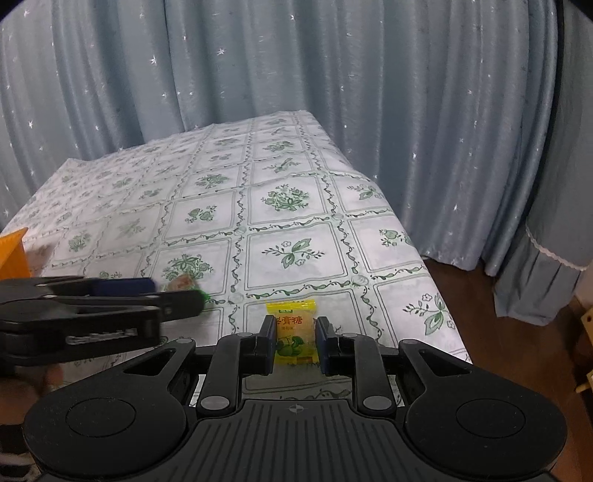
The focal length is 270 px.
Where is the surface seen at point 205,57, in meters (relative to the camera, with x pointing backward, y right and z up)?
(-0.577, -0.243, 0.537)

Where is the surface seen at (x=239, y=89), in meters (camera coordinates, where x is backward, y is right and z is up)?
(-0.657, -0.156, 0.464)

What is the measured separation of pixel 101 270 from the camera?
0.858 ft

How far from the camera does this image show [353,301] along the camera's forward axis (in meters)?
0.204

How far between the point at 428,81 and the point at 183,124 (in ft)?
2.319

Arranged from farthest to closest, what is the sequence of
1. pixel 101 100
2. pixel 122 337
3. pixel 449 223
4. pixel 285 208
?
pixel 449 223, pixel 101 100, pixel 285 208, pixel 122 337

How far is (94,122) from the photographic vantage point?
2.012 ft

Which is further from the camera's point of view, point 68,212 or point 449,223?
point 449,223

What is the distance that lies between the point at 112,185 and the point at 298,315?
494 mm

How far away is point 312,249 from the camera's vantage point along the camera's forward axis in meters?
0.250

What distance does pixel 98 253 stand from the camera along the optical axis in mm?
286

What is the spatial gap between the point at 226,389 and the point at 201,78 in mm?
784

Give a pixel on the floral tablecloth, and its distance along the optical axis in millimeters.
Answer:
(285, 202), 310 millimeters

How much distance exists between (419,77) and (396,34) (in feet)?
0.472

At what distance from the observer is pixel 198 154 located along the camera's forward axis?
18.57 inches

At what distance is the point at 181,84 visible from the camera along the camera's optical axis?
587 millimetres

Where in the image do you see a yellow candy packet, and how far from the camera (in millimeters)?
[295, 332], 137 millimeters

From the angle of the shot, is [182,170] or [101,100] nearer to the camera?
[182,170]

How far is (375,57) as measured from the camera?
2.036 feet
